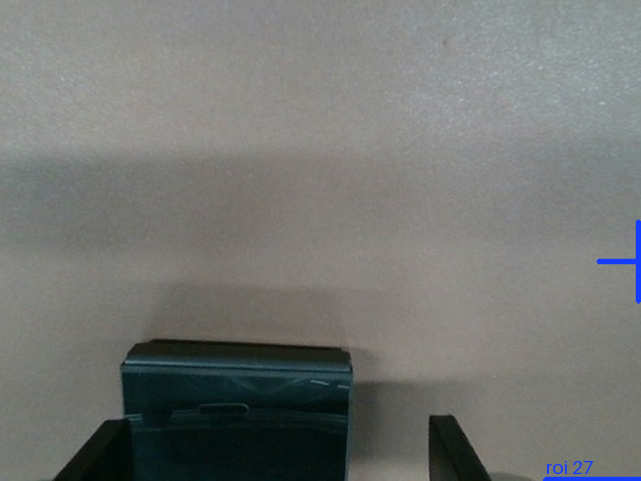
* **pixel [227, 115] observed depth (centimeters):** 15
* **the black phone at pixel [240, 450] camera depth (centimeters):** 14
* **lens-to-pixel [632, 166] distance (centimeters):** 15
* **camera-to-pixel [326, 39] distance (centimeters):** 14
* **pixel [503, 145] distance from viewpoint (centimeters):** 15
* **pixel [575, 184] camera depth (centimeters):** 15
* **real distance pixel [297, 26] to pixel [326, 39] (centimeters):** 1
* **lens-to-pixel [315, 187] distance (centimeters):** 15
